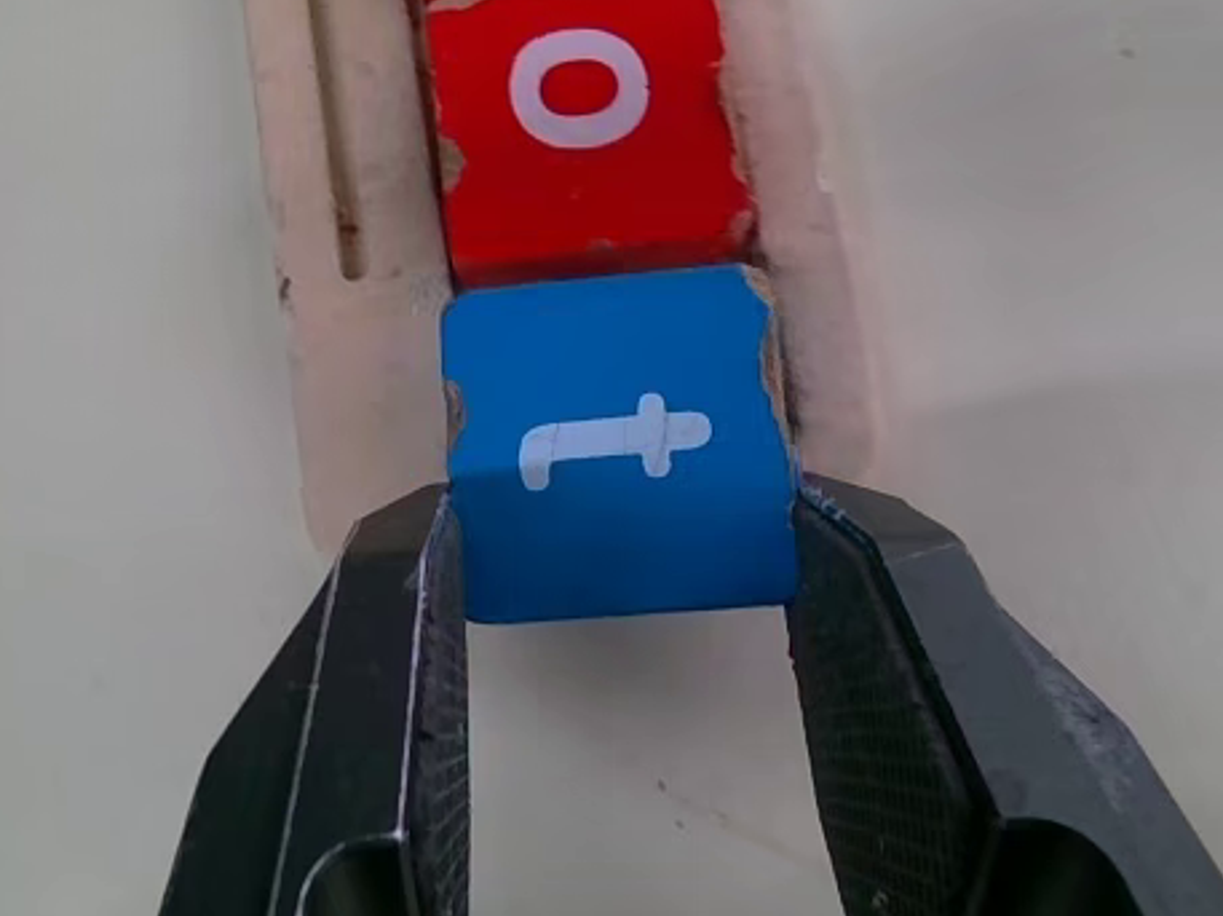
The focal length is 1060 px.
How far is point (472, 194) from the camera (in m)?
0.109
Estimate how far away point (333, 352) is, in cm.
11.2
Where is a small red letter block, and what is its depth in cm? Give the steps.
Position in the image: (582, 129)
Edges: (439, 140), (724, 112)
Span in the image = √((724 − 439)² + (140 − 112)²) = 286 px
Actual span ≈ 3.0 cm
Distance from the camera = focal length × actual span / span in the image = 1060 × 3.0 / 286 = 11.1 cm
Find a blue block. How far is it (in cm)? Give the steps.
Position in the image: (619, 432)
Edges: (605, 277), (634, 613)
Span in the image = √((634 − 605)² + (613 − 277)²) = 337 px
Actual span ≈ 3.1 cm
Distance from the camera = focal length × actual span / span in the image = 1060 × 3.1 / 337 = 9.8 cm
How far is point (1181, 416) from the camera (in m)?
0.106
